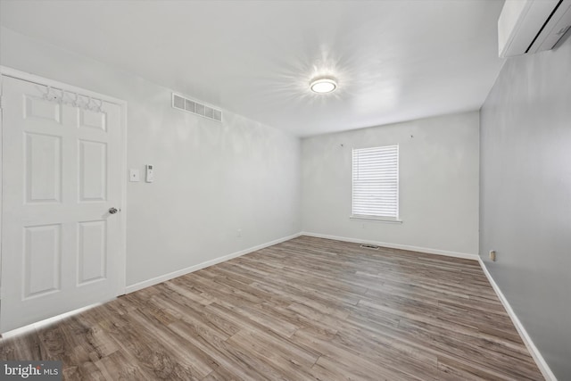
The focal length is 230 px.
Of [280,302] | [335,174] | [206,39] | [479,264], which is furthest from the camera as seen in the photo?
[335,174]

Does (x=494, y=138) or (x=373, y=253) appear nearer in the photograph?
(x=494, y=138)

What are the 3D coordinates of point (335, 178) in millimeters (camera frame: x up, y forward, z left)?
(282, 5492, -1206)

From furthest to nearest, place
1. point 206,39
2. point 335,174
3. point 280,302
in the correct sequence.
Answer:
point 335,174 > point 280,302 > point 206,39

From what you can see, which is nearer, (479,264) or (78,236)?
(78,236)

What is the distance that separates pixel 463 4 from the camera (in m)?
1.65

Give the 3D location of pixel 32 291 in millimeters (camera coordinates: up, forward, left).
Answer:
(-914, 2045, 2293)

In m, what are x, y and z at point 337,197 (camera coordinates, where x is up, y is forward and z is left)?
(-0.17, 5.45, -1.26)

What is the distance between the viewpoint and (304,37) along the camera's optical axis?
2.03 meters

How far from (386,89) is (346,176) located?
2460mm

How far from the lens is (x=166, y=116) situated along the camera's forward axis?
3061 millimetres

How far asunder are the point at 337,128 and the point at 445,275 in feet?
11.2

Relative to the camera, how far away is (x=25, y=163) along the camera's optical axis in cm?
200

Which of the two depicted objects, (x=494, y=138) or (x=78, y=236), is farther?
(x=494, y=138)

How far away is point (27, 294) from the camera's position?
2018mm

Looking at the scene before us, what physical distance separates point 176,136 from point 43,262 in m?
1.93

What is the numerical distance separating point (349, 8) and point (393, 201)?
3.88 metres

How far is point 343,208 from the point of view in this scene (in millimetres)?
5367

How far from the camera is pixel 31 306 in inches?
80.1

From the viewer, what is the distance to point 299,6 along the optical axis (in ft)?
5.56

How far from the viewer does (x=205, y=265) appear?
357 cm

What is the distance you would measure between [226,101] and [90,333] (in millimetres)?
3158

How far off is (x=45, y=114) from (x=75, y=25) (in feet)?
2.81
